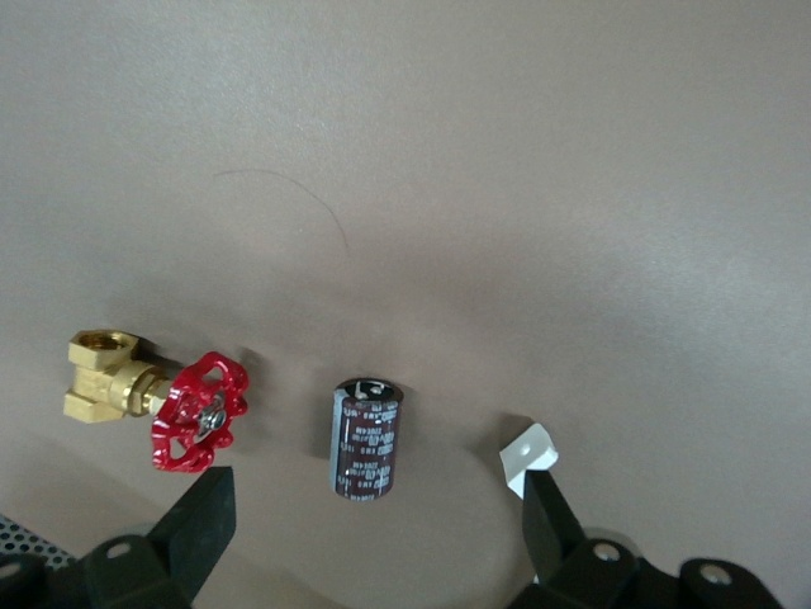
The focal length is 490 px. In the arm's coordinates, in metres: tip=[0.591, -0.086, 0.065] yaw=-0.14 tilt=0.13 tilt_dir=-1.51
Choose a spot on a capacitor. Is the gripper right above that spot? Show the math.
Capacitor: at (368, 405)
Going straight down, the gripper lands at: (382, 436)
Offset right in the image ~ -0.005 m
Offset up in the image ~ 0.014 m
Image right, in the arm's axes = (cos(yaw), sin(yaw)) = (cos(-0.14), sin(-0.14)) = (0.990, -0.140)
Image up, in the arm's axes = (-sin(yaw), cos(yaw)) = (0.140, 0.990)
Move = offset right * image right + offset up * image up = -0.005 * (0.990, -0.140) + 0.014 * (0.140, 0.990) = (-0.003, 0.015) m
New position = tip + move = (0.591, -0.086) + (-0.003, 0.015) = (0.588, -0.071) m
Length of the move = sqrt((-0.003)**2 + 0.015**2) = 0.015 m
Lined up (within 0.02 m)? 0.015 < 0.02, so yes
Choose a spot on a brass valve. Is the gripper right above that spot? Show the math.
Brass valve: at (117, 386)
Going straight down, the gripper lands at: (382, 436)
Offset right in the image ~ -0.108 m
Offset up in the image ~ 0.024 m
Image right, in the arm's axes = (cos(yaw), sin(yaw)) = (cos(-0.14), sin(-0.14)) = (0.990, -0.140)
Image up, in the arm's axes = (-sin(yaw), cos(yaw)) = (0.140, 0.990)
Move = offset right * image right + offset up * image up = -0.108 * (0.990, -0.140) + 0.024 * (0.140, 0.990) = (-0.104, 0.039) m
New position = tip + move = (0.591, -0.086) + (-0.104, 0.039) = (0.487, -0.047) m
Length of the move = sqrt((-0.104)**2 + 0.039**2) = 0.111 m
Lined up (within 0.02 m)? 0.111 >= 0.02, so no
